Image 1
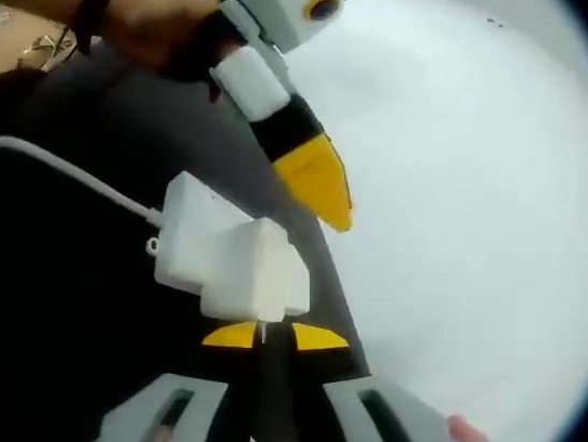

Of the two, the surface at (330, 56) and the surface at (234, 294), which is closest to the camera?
surface at (234, 294)
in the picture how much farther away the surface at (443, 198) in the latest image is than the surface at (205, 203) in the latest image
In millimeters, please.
366
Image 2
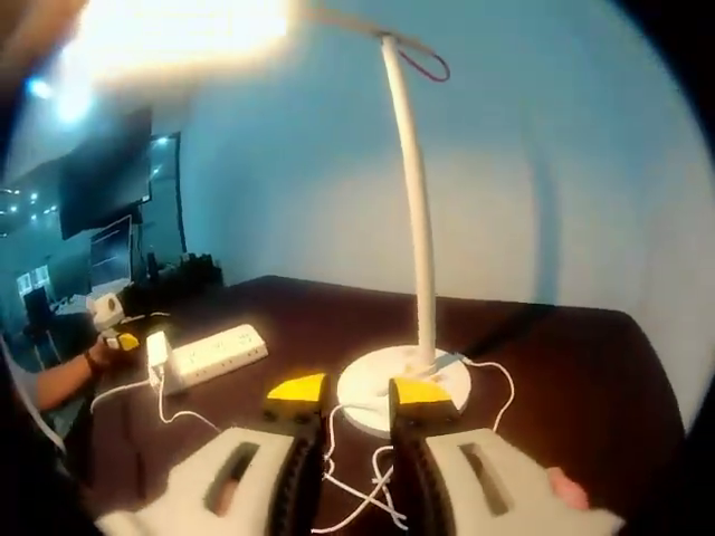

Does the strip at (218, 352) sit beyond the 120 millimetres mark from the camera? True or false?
True.
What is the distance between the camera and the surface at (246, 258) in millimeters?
1114
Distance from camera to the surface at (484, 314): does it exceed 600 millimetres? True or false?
False.
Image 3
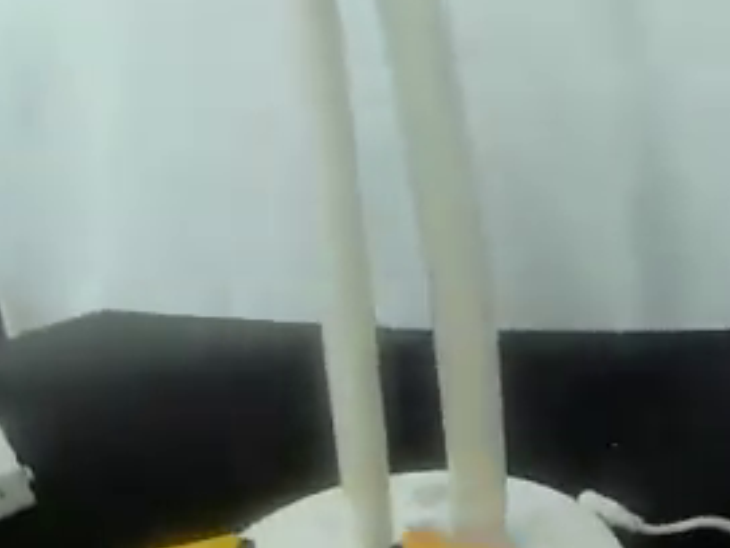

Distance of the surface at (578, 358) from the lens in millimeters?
364
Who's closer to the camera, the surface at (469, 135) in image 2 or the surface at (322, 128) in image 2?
surface at (469, 135) in image 2
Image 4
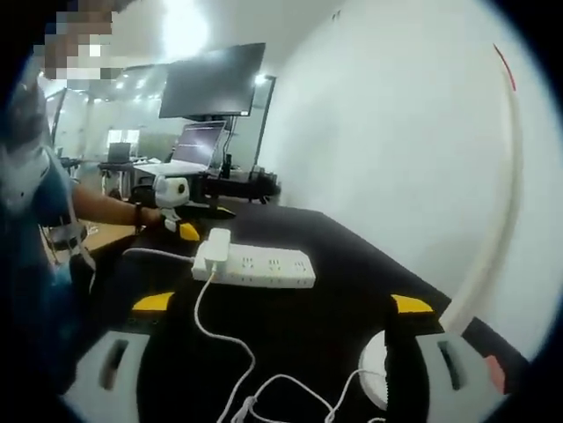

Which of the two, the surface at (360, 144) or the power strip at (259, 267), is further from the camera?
surface at (360, 144)
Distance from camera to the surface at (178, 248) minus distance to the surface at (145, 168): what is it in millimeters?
-318
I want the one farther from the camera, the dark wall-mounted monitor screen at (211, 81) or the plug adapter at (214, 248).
dark wall-mounted monitor screen
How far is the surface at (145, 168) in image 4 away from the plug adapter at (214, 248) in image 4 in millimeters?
712
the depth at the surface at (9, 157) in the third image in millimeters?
1043
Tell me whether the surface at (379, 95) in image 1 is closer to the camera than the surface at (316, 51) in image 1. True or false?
True.
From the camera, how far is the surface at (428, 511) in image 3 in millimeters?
203
